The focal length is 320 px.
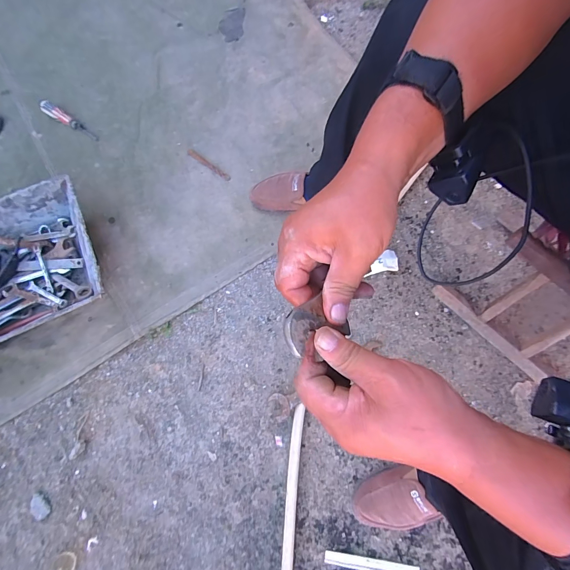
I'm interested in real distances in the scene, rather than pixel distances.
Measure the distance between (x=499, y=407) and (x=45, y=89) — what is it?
136.3cm

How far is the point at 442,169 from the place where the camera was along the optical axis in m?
0.266

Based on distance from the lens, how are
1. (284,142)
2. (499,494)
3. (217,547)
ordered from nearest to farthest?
(499,494) < (217,547) < (284,142)

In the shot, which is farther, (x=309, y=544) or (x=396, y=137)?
(x=309, y=544)

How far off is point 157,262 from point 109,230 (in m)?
0.146

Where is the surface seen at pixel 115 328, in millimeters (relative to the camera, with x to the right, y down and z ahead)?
(-385, 100, 719)

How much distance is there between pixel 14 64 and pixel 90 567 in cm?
125.7

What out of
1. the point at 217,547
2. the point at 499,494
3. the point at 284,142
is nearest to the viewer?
the point at 499,494

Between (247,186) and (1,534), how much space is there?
0.886 meters

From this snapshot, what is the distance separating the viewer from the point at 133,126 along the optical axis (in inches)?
32.19

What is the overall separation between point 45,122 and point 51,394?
0.694m

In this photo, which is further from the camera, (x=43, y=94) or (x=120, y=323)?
(x=43, y=94)

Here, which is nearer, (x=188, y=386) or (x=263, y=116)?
(x=188, y=386)

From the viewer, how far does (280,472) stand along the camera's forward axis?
656mm

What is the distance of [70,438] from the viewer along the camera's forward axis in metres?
0.675

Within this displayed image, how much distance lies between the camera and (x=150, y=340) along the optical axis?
2.366 ft

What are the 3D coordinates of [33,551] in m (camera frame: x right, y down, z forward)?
(-0.496, 0.526, 0.624)

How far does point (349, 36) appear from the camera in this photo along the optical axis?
0.874 m

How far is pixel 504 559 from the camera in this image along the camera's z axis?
0.940 feet

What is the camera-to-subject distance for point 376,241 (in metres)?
0.227

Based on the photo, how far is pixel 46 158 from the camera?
81.2 cm

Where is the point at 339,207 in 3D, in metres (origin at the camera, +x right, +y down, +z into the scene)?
(0.038, -0.054, 0.223)

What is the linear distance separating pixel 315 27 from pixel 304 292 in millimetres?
969
